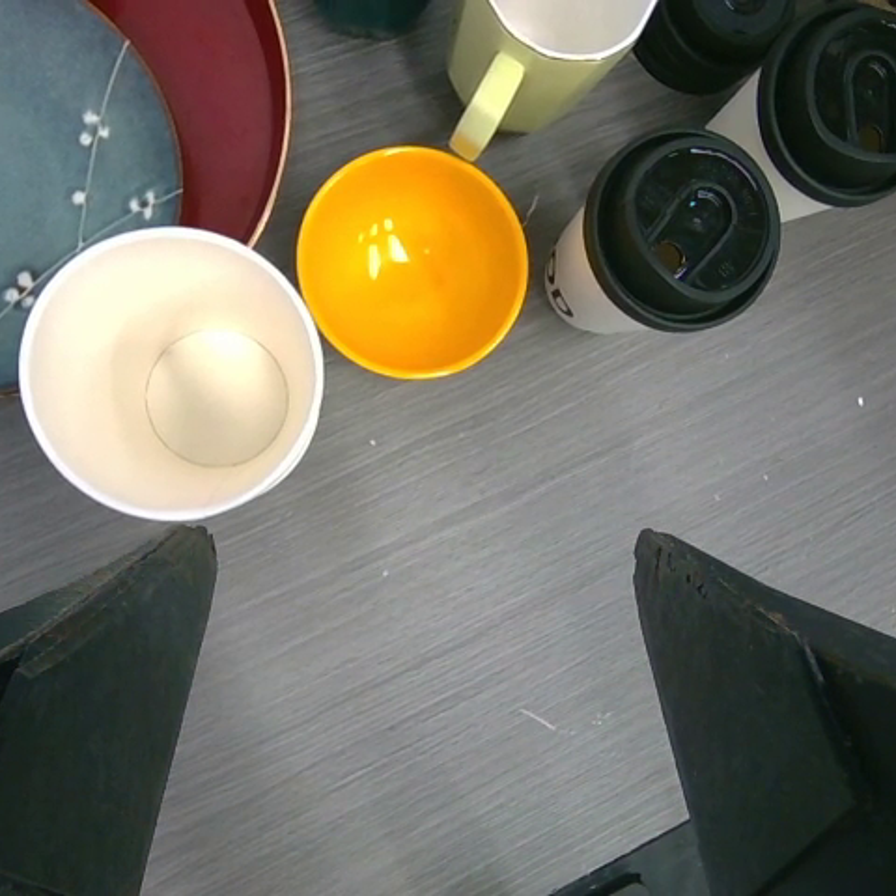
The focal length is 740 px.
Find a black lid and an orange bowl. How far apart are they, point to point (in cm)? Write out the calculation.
Black lid: pixel (684, 224), depth: about 30.9 cm
Orange bowl: pixel (413, 251), depth: about 38.9 cm
Offset across the image: about 11.8 cm
Depth offset = 38.9 - 30.9 = 8.0 cm
Total distance = sqrt(offset across the image^2 + depth offset^2) = sqrt(11.8^2 + 8.0^2) = 14.3 cm
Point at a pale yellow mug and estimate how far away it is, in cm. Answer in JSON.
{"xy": [525, 56], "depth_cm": 31.1}
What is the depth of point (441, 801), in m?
0.42
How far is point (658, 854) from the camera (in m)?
0.44
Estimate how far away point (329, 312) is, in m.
0.36
